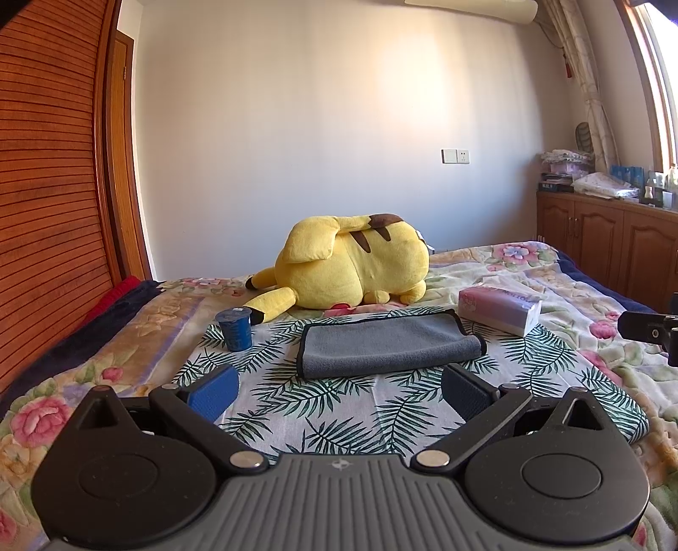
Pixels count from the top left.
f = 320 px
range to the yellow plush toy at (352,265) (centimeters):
72.2
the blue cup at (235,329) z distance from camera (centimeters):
51.5
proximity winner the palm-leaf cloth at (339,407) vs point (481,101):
palm-leaf cloth at (339,407)
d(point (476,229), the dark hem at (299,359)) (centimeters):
158.3
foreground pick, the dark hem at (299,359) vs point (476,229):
dark hem at (299,359)
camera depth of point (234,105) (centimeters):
142.6
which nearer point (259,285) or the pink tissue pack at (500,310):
pink tissue pack at (500,310)
